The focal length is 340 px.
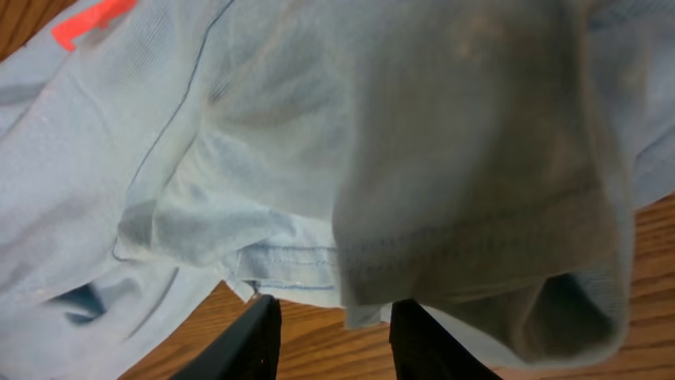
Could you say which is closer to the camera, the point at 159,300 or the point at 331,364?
the point at 331,364

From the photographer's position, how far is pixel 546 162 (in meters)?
0.10

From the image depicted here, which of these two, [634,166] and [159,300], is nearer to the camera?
[634,166]

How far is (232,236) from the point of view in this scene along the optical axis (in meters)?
0.16

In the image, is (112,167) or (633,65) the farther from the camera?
(112,167)

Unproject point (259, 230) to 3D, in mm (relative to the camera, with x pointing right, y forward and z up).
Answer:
(-33, 153, -19)

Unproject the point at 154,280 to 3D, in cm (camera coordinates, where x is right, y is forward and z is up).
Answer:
(-11.6, 22.0, -5.9)

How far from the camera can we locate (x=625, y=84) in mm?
100

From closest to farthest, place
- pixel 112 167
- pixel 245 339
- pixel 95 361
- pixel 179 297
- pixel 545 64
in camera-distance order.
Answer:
1. pixel 245 339
2. pixel 545 64
3. pixel 112 167
4. pixel 179 297
5. pixel 95 361

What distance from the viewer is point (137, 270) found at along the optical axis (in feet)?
0.73

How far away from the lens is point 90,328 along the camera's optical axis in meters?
0.27

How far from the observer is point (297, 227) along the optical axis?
0.486ft

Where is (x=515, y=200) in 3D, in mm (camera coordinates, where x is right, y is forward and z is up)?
(53, 100, -3)

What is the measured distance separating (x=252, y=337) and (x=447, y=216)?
6.5 cm

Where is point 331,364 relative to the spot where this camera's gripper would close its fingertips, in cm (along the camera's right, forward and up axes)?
(-0.1, 10.4, -6.8)

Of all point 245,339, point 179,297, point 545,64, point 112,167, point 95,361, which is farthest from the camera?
point 95,361

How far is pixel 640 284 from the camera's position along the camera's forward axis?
0.417ft

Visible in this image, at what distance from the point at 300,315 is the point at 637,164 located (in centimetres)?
16.5

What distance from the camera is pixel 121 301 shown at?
9.55 inches

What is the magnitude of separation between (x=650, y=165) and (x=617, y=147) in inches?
0.63

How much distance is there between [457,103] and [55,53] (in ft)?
0.68

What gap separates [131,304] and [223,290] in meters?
0.08

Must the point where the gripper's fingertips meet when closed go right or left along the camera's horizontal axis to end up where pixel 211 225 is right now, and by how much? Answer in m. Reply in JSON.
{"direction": "left", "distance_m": 0.056}

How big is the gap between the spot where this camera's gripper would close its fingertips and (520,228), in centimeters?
6.0

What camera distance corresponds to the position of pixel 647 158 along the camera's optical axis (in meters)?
0.11

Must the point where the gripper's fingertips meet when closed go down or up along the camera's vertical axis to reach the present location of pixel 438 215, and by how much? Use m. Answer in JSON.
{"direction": "up", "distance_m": 0.027}
